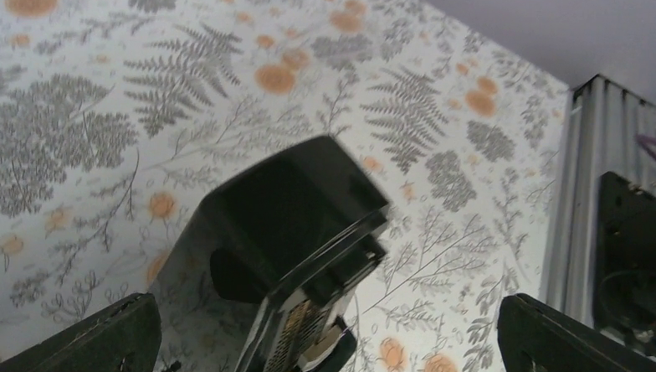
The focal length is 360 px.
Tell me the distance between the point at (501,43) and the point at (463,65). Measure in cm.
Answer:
15.9 centimetres
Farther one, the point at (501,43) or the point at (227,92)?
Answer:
the point at (501,43)
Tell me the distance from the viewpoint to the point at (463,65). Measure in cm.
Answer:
47.4 centimetres
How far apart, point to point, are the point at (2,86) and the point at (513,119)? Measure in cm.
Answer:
51.5 centimetres
